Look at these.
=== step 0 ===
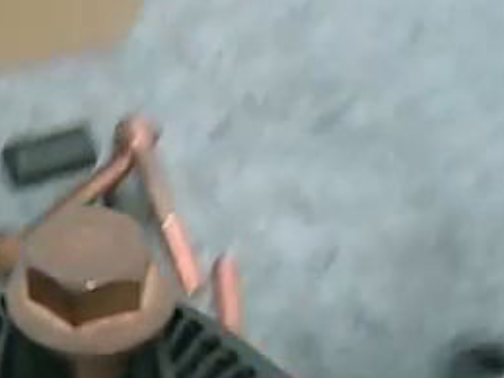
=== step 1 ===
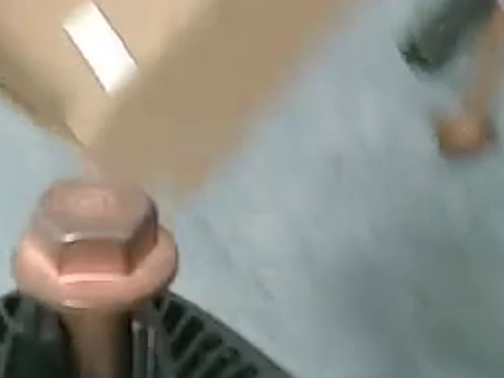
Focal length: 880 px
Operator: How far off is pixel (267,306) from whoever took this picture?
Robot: 12.3 inches
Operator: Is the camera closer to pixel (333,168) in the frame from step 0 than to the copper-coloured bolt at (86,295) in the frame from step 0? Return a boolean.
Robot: False
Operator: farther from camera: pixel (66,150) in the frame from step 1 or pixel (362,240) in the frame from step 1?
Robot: Pixel (66,150) in the frame from step 1
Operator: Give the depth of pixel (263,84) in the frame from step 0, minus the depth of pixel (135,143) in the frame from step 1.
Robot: 4.0 inches
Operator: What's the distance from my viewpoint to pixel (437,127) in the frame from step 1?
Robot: 12.1 inches
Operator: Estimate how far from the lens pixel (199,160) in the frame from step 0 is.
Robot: 14.8 inches
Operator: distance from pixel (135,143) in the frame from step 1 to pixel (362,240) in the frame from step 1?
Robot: 3.4 inches
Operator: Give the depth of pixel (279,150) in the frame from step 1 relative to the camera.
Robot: 13.5 inches
